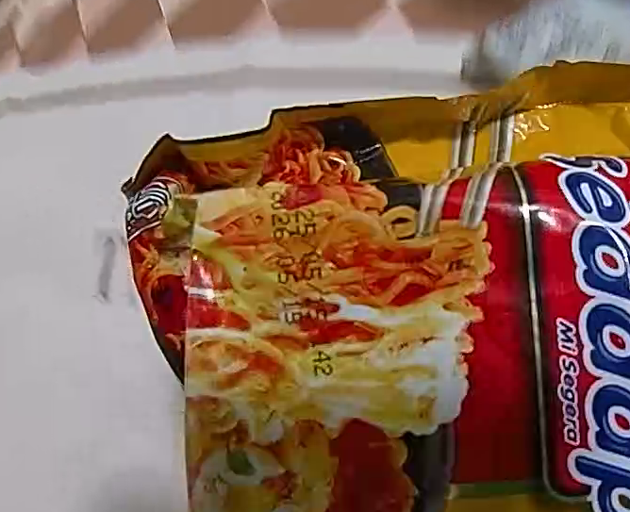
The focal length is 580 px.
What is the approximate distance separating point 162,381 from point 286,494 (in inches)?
5.37

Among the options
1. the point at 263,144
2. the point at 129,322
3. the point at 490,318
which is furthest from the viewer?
the point at 129,322

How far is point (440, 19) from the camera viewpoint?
192 mm

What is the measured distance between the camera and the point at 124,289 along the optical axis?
0.724ft

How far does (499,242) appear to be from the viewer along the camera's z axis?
0.269ft

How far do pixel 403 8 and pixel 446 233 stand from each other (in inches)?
5.60

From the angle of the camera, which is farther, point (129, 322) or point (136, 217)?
point (129, 322)

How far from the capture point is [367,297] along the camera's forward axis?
8.6cm

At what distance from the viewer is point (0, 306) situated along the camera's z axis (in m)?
0.246

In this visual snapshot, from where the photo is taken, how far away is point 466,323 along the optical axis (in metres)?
0.079

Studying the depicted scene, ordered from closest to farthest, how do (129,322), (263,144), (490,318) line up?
(490,318) < (263,144) < (129,322)

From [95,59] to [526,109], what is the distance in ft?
0.709

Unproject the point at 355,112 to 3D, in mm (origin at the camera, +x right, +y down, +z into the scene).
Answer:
(7, -27, 108)

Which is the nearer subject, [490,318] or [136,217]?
[490,318]

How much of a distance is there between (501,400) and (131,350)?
0.559 feet

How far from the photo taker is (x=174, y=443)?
0.201 meters

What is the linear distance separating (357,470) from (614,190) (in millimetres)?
58

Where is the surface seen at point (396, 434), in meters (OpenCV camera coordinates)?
(0.011, 0.025, 0.077)

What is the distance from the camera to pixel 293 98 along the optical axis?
0.206m

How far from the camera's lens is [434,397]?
77 millimetres

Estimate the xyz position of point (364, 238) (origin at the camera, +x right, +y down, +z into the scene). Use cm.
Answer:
(0.8, -0.3, 9.0)

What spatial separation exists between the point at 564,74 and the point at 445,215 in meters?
0.039
